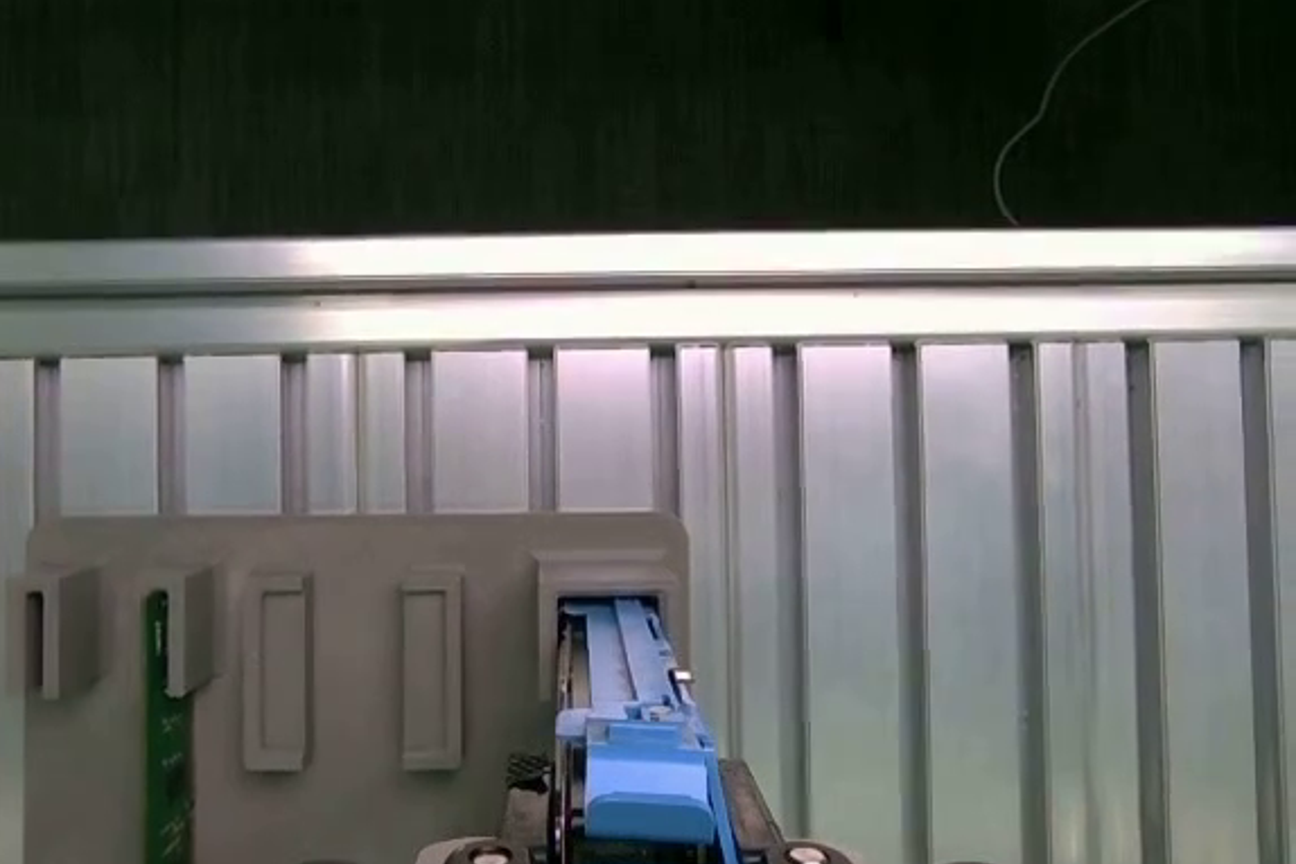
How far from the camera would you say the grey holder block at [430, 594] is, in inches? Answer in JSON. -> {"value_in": 10.6}
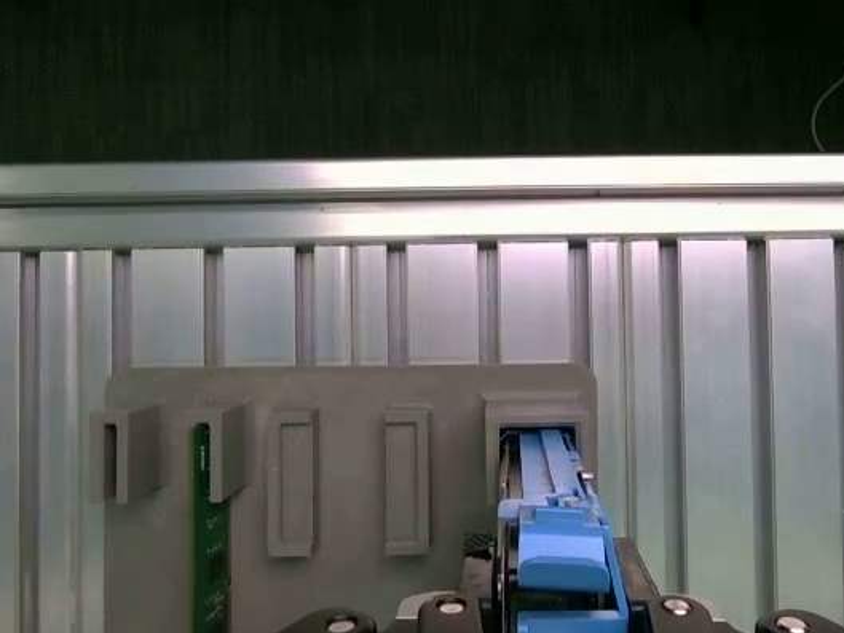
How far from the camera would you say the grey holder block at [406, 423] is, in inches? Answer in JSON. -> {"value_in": 10.1}
